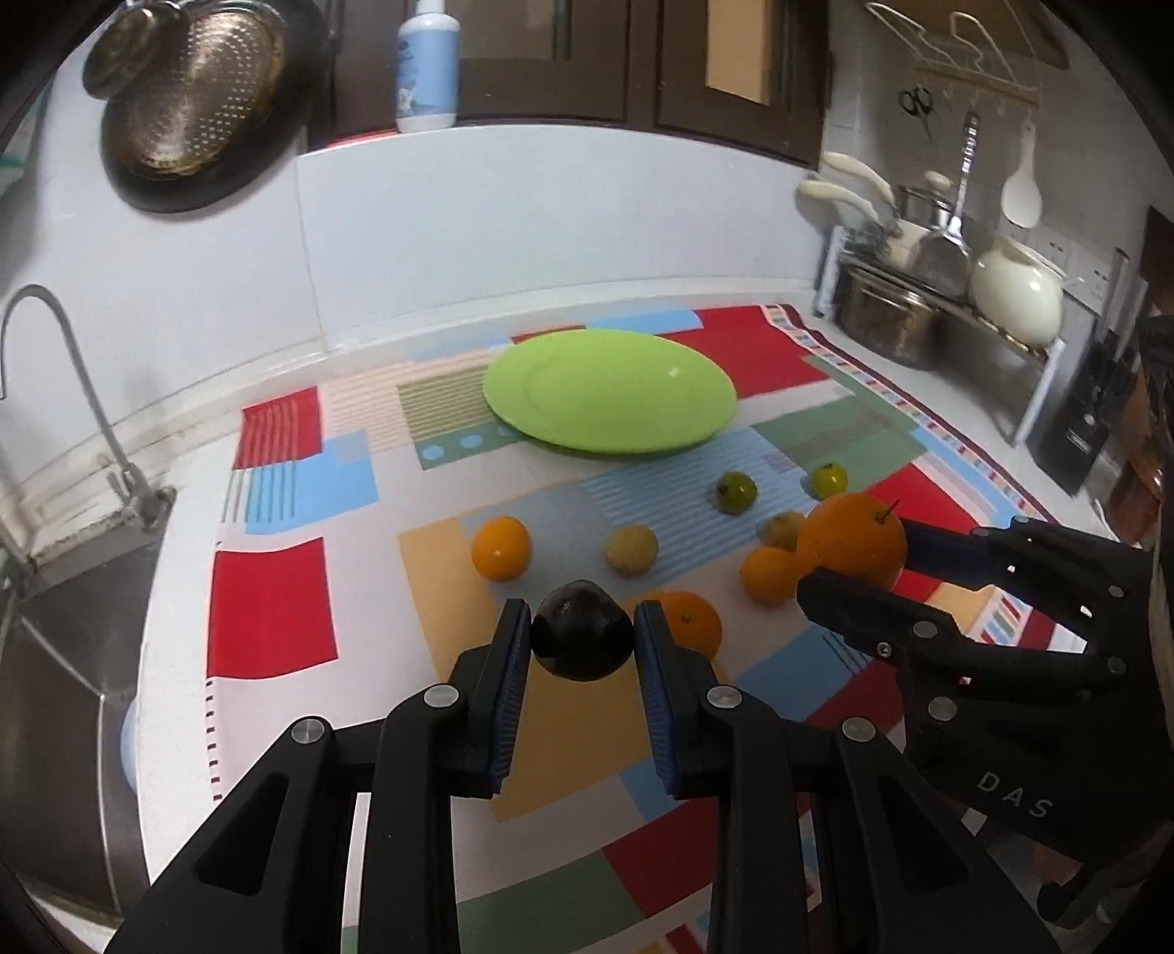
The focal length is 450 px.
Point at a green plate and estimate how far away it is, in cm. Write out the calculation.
Pixel: (610, 399)
Endpoints: (482, 386), (738, 397)
Size in the image = sqrt((738 - 482)**2 + (397 - 386)**2) = 256 px
Actual size ~ 21.9 cm
Depth = focal length * actual size / size in the image = 450 * 21.9 / 256 = 38.5 cm
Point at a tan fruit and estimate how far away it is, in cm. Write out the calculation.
Pixel: (631, 548)
Endpoints: (605, 550), (658, 550)
Size in the image = 658 - 605 = 53 px
Actual size ~ 2.9 cm
Depth = focal length * actual size / size in the image = 450 * 2.9 / 53 = 24.6 cm
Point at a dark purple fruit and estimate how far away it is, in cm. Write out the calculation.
Pixel: (582, 639)
Endpoints: (544, 599), (616, 671)
Size in the image = sqrt((616 - 544)**2 + (671 - 599)**2) = 102 px
Actual size ~ 2.7 cm
Depth = focal length * actual size / size in the image = 450 * 2.7 / 102 = 11.9 cm
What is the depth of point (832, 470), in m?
0.29
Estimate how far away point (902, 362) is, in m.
0.53
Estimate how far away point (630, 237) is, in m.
0.45
